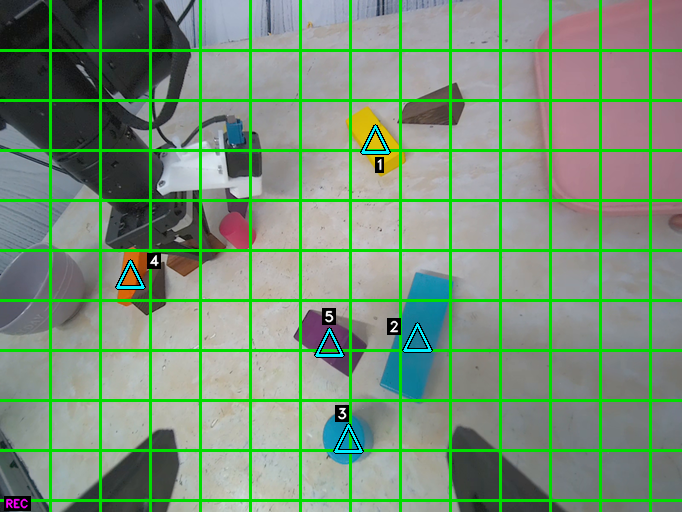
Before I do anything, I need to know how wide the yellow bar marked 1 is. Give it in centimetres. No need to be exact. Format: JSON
{"result_cm": 3}
